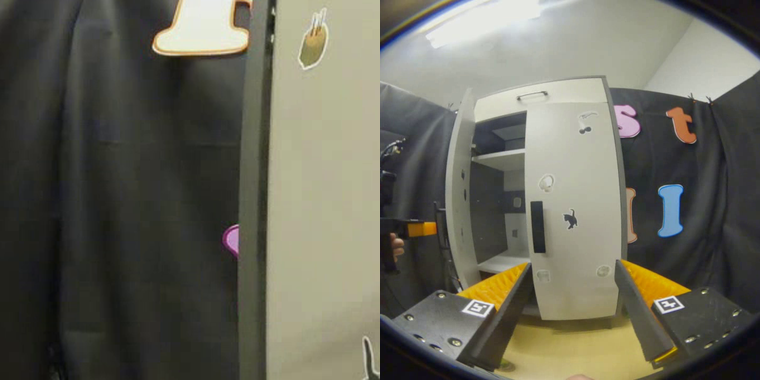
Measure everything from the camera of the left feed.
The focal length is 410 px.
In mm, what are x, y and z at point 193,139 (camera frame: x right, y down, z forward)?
(4, -95, 666)

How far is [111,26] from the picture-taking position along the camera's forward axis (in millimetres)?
740

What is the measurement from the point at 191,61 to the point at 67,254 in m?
0.429

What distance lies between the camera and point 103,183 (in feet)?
2.302

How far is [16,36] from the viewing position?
0.605 m

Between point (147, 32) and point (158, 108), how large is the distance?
18.1cm

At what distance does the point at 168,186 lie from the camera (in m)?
0.676

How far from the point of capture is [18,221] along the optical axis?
61.4 cm

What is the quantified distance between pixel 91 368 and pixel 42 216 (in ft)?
1.038

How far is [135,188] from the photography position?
0.689 meters

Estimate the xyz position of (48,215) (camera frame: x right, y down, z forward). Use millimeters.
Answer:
(-249, 42, 674)

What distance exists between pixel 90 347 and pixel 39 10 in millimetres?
692

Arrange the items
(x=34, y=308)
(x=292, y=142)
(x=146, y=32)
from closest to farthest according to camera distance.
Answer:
(x=292, y=142) < (x=34, y=308) < (x=146, y=32)

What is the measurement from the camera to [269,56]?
316mm

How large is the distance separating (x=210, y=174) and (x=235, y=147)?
0.212 feet

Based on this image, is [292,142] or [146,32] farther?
[146,32]

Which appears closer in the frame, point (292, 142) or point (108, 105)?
point (292, 142)

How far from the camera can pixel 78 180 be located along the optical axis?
698mm

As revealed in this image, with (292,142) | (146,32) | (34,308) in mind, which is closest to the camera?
(292,142)

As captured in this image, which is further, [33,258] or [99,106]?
[99,106]

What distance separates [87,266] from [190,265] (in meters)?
0.182

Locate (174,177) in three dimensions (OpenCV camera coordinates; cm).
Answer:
(-2.6, -2.4, 67.4)

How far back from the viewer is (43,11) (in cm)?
65.5
